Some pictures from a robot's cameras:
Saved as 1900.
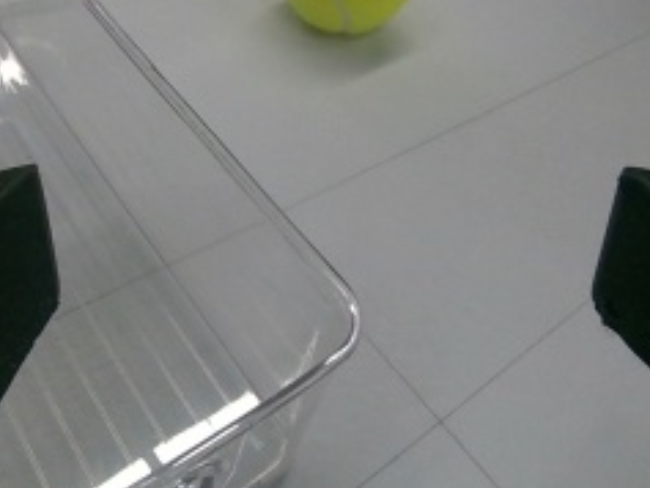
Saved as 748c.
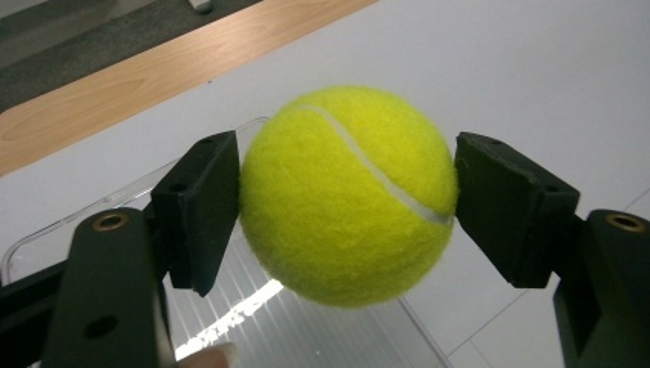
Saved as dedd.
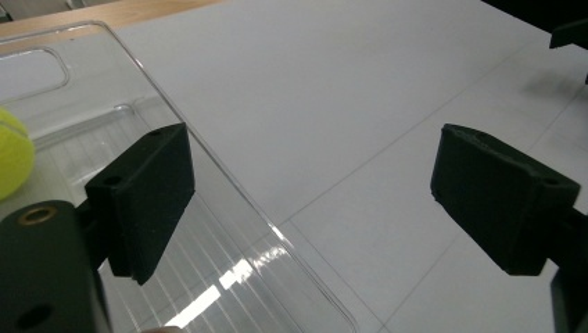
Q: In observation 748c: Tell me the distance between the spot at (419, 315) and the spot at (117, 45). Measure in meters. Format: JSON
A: {"result_m": 1.524}
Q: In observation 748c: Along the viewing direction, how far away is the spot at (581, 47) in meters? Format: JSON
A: {"result_m": 0.330}
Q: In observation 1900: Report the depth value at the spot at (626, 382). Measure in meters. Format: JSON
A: {"result_m": 0.204}
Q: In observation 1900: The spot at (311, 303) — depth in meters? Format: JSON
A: {"result_m": 0.199}
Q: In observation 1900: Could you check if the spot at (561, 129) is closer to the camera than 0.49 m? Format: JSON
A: {"result": true}
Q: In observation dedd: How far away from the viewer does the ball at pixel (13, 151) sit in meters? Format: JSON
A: {"result_m": 0.177}
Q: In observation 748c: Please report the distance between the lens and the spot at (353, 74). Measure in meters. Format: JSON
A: {"result_m": 0.316}
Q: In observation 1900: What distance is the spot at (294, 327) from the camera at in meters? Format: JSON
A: {"result_m": 0.191}
